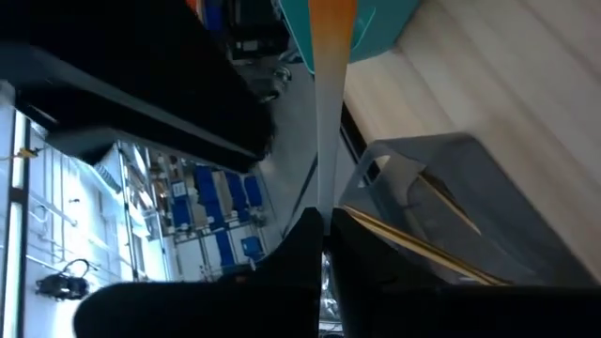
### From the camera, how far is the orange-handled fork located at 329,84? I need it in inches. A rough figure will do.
4 inches

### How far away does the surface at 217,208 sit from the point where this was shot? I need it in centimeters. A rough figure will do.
484 centimeters

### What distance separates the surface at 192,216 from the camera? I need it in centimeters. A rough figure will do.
467 centimeters

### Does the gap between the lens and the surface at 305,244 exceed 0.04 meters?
yes

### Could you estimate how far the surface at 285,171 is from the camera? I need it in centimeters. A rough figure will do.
402 centimeters

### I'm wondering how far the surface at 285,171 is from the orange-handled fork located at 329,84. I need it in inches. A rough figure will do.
155 inches

